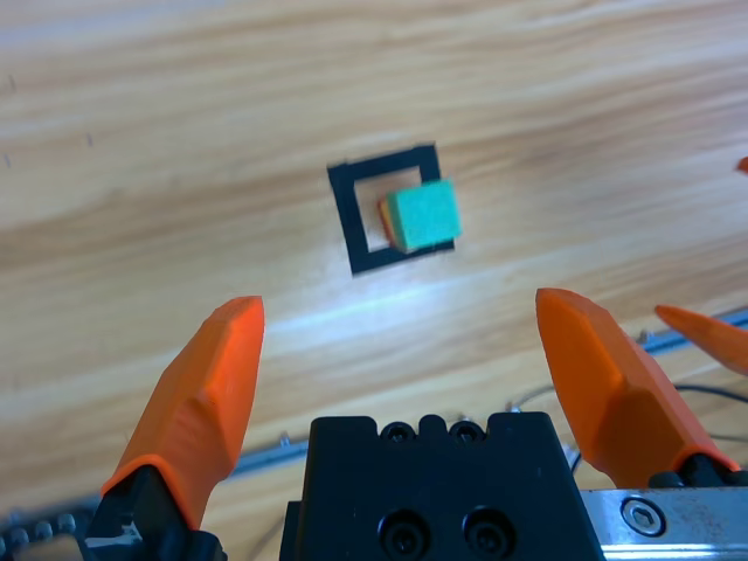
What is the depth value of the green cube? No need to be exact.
14 inches

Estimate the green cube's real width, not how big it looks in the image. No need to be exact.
2 inches

